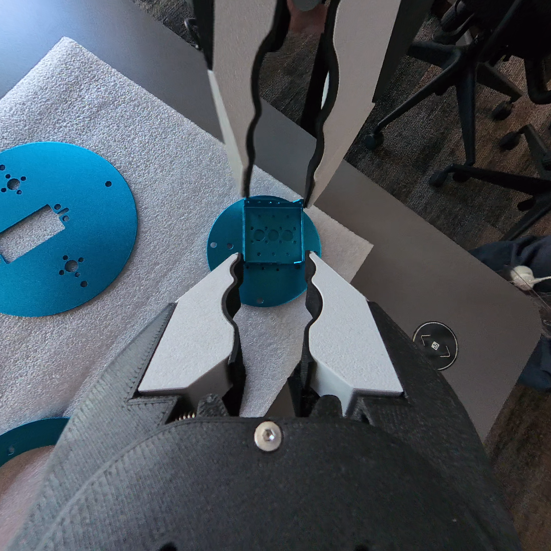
Prompt: Estimate how far point x=545, y=474 lies from point x=472, y=319 in the physical scene.
a: 10.0 inches
b: 30.3 inches
c: 17.4 inches
d: 52.8 inches
Response: d: 52.8 inches

Prompt: I'd like the distance from the camera to point x=543, y=463.
a: 53.2 inches
b: 34.8 inches
Response: b: 34.8 inches

Prompt: Report the point-to-point distance between point x=30, y=318 and point x=331, y=240.
a: 3.8 inches
b: 8.1 inches
Response: b: 8.1 inches

